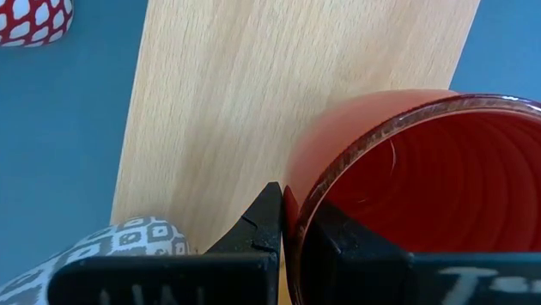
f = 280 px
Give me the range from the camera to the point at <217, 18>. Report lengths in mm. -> 175 mm.
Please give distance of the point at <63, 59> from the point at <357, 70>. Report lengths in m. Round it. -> 0.23 m.
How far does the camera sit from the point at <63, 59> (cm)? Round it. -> 22 cm.
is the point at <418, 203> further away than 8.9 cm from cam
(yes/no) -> Yes.
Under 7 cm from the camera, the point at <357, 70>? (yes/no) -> No.
